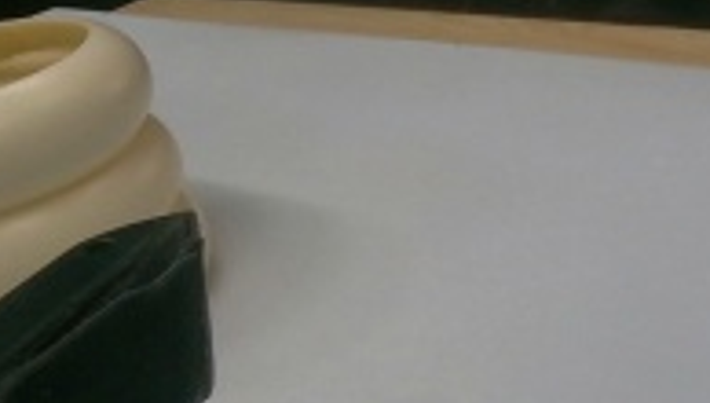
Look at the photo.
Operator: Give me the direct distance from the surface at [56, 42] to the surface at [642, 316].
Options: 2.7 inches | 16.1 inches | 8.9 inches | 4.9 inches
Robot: 8.9 inches
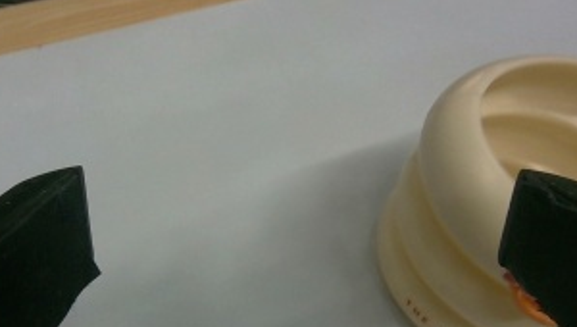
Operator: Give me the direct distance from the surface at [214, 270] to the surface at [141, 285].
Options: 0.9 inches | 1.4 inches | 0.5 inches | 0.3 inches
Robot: 1.4 inches
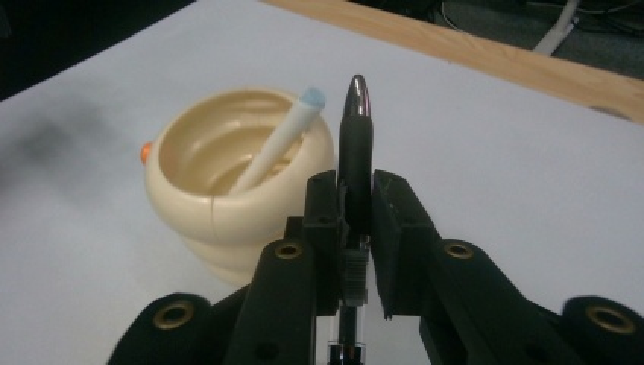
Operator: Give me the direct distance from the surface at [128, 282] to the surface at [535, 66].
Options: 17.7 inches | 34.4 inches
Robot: 17.7 inches
